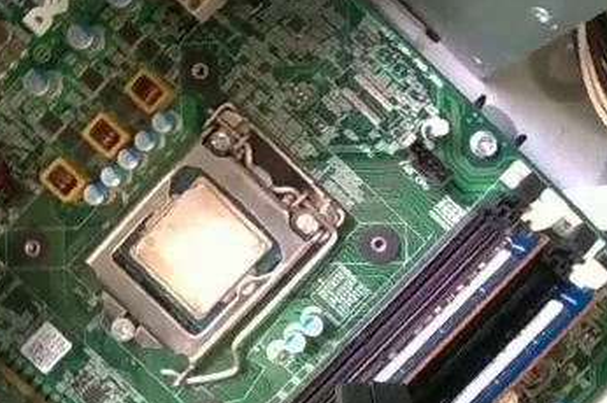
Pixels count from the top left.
- In the image, to move the CPU socket to the green motherboard seen at x=218, y=146, is the direction down or up?
- Up
- is the CPU socket more than 9 cm across
Write 1 for yes and 0 for no.
- 0
